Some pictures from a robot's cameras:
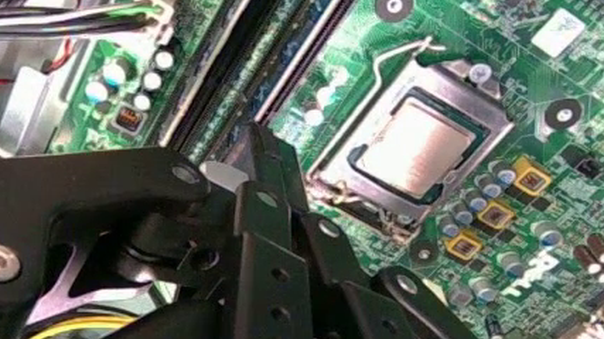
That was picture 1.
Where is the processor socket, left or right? right
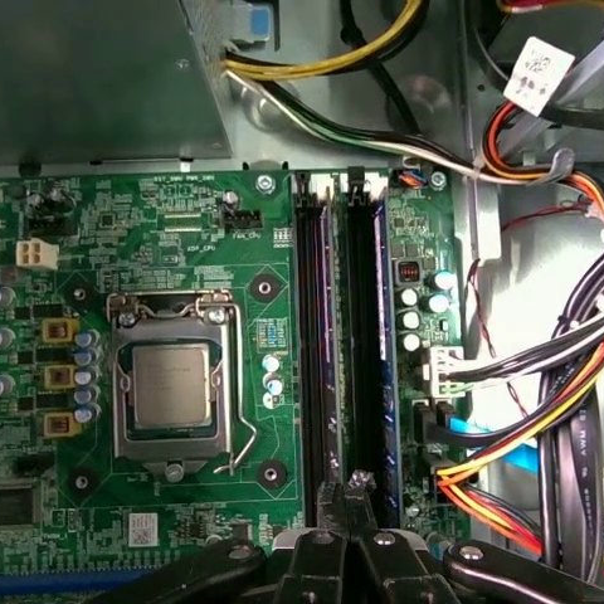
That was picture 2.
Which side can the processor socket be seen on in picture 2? left
